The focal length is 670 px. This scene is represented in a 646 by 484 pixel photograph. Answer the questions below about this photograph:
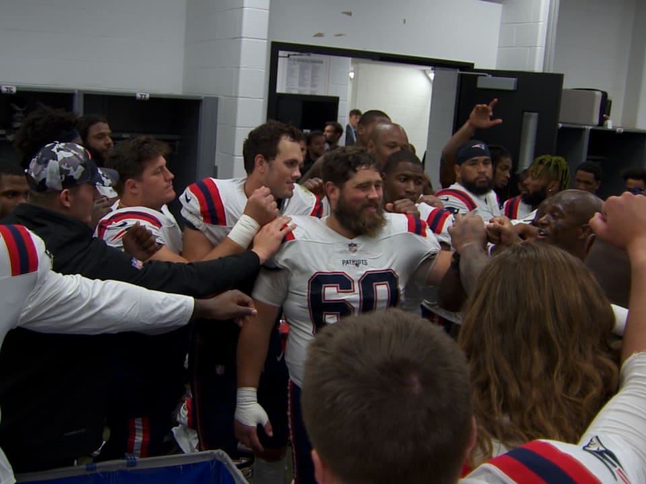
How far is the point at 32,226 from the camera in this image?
208 centimetres

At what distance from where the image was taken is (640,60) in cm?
852

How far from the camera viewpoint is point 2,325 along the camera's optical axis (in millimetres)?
1697

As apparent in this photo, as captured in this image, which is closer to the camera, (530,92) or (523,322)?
(523,322)

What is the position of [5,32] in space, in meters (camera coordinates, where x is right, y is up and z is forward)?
(-2.63, 1.74, 5.54)

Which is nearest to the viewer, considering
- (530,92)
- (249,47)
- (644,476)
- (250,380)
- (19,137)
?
(644,476)

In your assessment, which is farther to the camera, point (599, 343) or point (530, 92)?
point (530, 92)

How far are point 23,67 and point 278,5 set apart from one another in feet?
7.65

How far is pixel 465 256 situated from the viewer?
228 cm

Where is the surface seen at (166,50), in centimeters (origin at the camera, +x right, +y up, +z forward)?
(-147, 180, 627)

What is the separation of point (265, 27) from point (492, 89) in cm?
249

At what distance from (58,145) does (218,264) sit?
0.66 m

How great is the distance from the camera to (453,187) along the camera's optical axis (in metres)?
4.39

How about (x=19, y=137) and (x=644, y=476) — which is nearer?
(x=644, y=476)

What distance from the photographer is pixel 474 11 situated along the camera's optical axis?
7.34 meters

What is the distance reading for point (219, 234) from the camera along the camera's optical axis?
9.89 feet

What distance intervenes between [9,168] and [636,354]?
8.30 feet

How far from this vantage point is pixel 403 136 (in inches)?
187

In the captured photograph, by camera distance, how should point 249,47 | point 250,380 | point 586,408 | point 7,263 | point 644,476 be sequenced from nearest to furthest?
point 644,476, point 586,408, point 7,263, point 250,380, point 249,47

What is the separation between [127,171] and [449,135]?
492 centimetres

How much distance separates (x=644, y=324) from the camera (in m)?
1.20

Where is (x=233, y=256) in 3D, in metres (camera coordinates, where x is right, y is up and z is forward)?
(-0.31, -0.05, 2.33)

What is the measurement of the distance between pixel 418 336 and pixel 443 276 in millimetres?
1743
